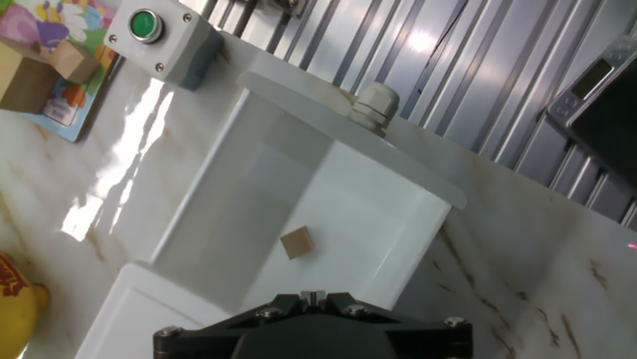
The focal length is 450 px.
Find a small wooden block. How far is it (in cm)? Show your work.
Location: (297, 242)
Edges: (285, 248), (309, 236)
Apparent size = √((309 − 285)² + (248 − 236)²) = 27 px
Actual size ≈ 2.2 cm
Distance = focal length × actual size ÷ apparent size = 450 × 2.2 ÷ 27 = 36.7 cm
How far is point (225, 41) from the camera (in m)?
0.48
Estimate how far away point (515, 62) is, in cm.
45.7
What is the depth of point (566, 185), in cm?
45.4
